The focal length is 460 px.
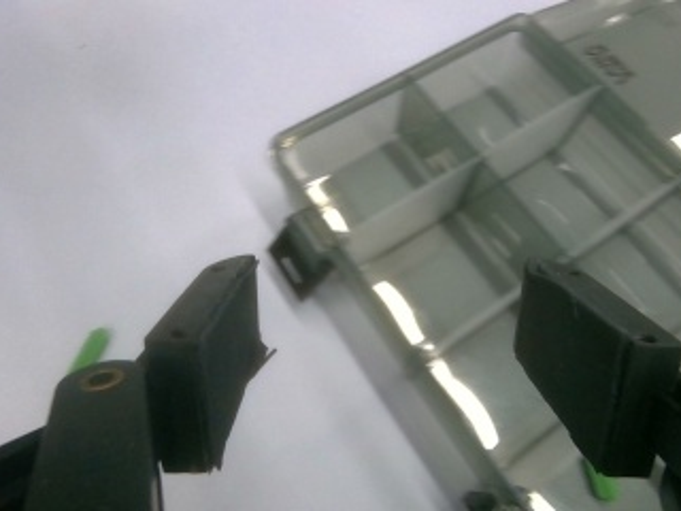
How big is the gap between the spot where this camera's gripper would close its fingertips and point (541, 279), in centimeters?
3.7

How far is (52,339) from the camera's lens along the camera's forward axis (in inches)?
7.42

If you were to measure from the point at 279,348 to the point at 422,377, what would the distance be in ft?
0.211

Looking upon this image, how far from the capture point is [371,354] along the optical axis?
185 millimetres

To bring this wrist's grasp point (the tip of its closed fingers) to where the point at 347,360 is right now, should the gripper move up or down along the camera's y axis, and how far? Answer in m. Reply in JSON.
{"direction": "down", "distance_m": 0.035}

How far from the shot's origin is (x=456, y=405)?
13.8 cm

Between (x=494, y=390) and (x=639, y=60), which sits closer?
(x=494, y=390)

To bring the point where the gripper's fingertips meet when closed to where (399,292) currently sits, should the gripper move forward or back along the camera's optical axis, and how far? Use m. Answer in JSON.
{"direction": "forward", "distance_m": 0.081}

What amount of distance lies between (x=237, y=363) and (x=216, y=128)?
0.169m

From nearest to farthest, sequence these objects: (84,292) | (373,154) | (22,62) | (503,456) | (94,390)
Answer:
1. (94,390)
2. (503,456)
3. (84,292)
4. (373,154)
5. (22,62)

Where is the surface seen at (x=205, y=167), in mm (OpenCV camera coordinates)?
(-64, -42, 219)

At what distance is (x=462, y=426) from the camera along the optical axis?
138mm

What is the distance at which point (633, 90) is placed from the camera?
0.224 meters

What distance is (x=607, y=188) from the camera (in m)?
0.211

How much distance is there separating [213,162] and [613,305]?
0.186 meters

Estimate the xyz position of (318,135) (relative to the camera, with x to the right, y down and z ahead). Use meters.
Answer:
(-0.009, -0.048, 0.184)

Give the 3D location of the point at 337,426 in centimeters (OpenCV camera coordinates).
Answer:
(-0.1, 6.5, 17.5)

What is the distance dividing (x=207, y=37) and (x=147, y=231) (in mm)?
116

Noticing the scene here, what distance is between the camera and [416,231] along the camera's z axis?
7.75 inches

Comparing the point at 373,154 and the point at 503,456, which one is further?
the point at 373,154

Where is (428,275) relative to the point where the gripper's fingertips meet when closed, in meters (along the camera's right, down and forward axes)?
(0.027, 0.002, 0.084)

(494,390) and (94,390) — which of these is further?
(494,390)

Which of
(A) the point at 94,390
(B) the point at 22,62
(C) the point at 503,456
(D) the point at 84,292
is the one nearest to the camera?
(A) the point at 94,390

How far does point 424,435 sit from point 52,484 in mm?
146

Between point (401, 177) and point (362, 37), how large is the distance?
0.298 feet

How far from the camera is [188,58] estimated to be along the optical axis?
0.245m

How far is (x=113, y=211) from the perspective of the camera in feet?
0.690
